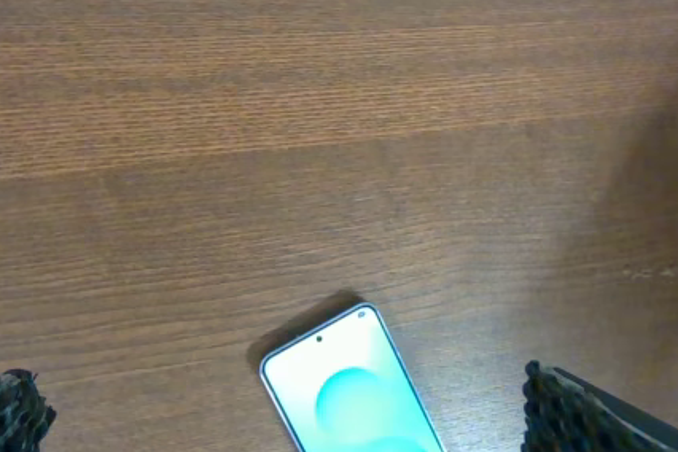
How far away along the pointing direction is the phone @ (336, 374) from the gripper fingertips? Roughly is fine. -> Something like 0.14 meters.
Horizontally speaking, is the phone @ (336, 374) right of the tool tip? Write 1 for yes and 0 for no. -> 1
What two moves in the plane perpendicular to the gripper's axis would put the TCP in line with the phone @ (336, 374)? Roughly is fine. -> Move the gripper 0.03 meters right and 0.12 meters down.
